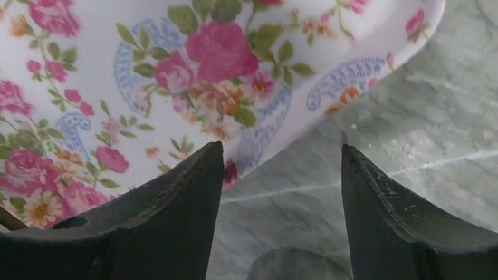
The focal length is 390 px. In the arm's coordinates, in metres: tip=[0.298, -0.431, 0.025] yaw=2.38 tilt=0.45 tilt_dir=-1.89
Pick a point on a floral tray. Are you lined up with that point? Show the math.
Floral tray: at (153, 20)
Going straight down, the gripper lands at: (282, 150)
Offset right in the picture: about -0.047 m
Offset up in the picture: about 0.046 m
Picture right, in the arm's axes = (cos(yaw), sin(yaw)) = (cos(2.38), sin(2.38)) = (-0.724, 0.690)
Picture up, in the arm's axes = (-sin(yaw), cos(yaw)) = (-0.690, -0.724)
Move = offset right * picture right + offset up * picture up = -0.047 * (-0.724, 0.690) + 0.046 * (-0.690, -0.724) = (0.002, -0.066) m
New position = tip + move = (0.298, -0.431) + (0.002, -0.066) = (0.300, -0.497) m
Length of the move = sqrt(0.002^2 + (-0.066)^2) = 0.066 m
Lined up (within 0.02 m)? 0.066 >= 0.02, so no
